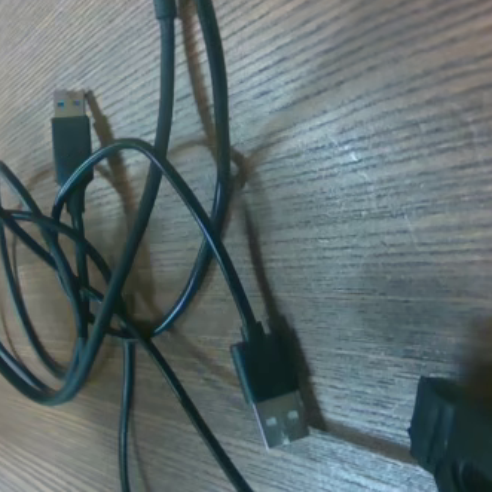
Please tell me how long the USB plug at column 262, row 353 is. It measures roughly 3.2 cm.
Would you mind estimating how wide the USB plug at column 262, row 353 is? Around 1.4 cm, I'd say.
